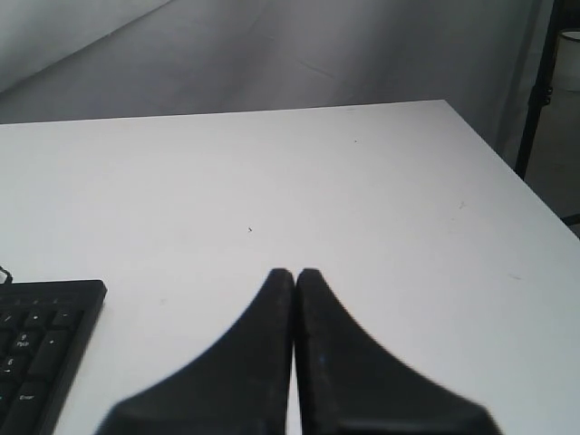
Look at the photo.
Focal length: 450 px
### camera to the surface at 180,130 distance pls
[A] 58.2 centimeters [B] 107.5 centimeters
[A]

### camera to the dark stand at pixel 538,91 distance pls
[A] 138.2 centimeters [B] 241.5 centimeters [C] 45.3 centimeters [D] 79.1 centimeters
[D]

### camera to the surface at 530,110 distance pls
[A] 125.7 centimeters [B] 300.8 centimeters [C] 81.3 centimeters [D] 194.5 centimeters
[C]

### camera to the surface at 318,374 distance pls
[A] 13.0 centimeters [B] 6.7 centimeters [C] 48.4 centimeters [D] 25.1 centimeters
[B]

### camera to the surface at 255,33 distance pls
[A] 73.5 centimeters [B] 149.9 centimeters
[A]

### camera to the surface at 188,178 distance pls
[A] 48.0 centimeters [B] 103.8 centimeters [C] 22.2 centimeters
[A]

